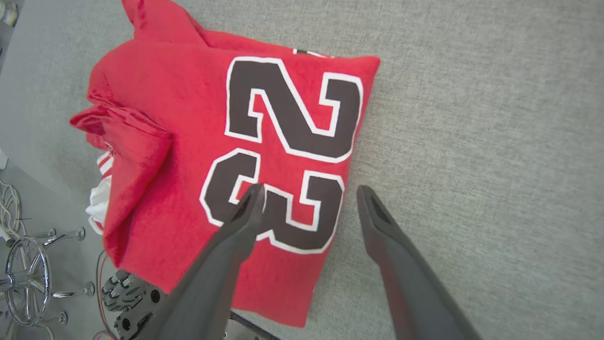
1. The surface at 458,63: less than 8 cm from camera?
no
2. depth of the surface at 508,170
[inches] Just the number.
4.5
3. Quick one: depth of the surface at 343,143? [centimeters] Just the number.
11.0
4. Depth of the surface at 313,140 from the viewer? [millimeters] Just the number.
111
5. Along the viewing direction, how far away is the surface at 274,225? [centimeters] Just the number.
12.0
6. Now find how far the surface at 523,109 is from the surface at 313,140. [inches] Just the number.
4.2
